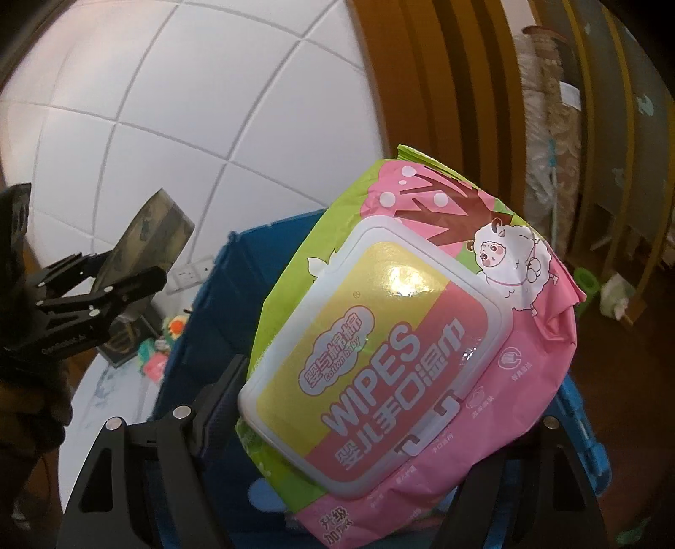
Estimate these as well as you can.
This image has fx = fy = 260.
**Which is closer to the camera if you compare the surface at (x=493, y=132) and the surface at (x=148, y=209)?**
The surface at (x=148, y=209).

**Depth to the surface at (x=252, y=297), please. Report lengths in cm.**
Approximately 52.4 cm.

**How far does the surface at (x=398, y=390) lie from the point of view of this shot (cm)?**
Approximately 7.1 cm.

**How far is the surface at (x=408, y=398) from me, looking through this camera (cm)?**
Approximately 6.9 cm.

**Does the surface at (x=418, y=232) sit beyond the 11 cm mark from the camera?**
No.

**Say the depth of the surface at (x=429, y=349). Report lengths in cm.**
Approximately 7.1 cm.

